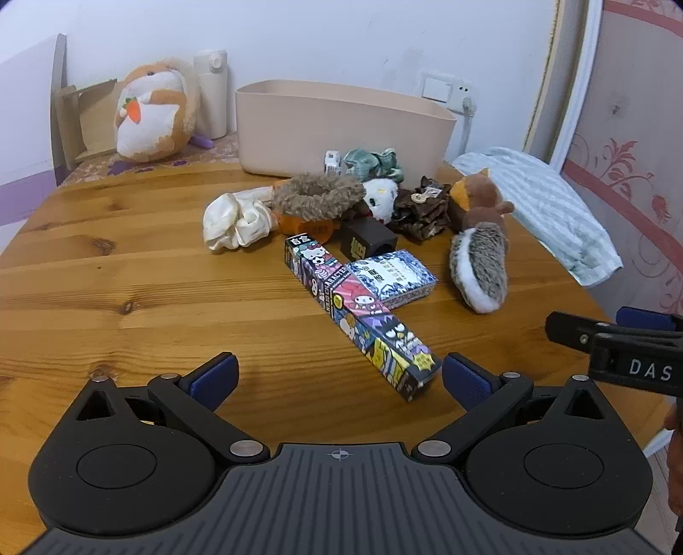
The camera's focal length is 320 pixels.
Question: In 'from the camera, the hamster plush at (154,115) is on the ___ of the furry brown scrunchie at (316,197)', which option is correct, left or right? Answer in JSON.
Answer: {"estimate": "left"}

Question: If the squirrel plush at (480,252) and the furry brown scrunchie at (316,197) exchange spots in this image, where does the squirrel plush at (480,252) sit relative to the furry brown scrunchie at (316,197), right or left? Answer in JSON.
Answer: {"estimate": "left"}

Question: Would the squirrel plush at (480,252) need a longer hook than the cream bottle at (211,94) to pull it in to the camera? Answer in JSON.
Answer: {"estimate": "no"}

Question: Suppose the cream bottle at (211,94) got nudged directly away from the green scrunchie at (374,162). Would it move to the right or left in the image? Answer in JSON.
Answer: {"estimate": "left"}

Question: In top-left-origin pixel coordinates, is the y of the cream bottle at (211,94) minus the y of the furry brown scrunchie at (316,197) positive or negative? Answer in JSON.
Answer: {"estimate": "negative"}

